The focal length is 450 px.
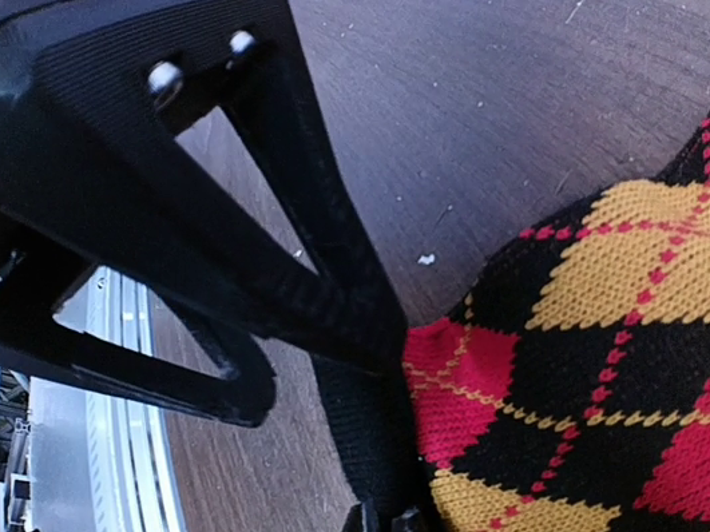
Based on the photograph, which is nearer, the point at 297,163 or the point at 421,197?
the point at 297,163

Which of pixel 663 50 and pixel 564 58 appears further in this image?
pixel 564 58

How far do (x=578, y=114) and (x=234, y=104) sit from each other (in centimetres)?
7.9

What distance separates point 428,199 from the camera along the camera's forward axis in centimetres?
12.4

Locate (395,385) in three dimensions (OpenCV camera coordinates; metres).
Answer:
(0.009, 0.026, 0.095)

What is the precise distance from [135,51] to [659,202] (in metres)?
0.086

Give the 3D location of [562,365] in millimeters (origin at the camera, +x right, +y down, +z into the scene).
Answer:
(36, 17, 72)

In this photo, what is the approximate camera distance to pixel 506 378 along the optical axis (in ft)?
0.265

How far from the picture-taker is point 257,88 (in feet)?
0.272

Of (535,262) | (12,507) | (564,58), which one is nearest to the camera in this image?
(535,262)

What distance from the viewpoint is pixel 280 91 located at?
0.081 m

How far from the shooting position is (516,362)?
0.080m

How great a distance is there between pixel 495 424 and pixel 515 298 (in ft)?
0.081

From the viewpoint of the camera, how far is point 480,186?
112 mm

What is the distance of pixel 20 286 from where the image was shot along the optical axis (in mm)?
82

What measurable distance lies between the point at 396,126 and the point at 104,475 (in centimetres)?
27.4

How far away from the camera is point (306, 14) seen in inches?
9.22
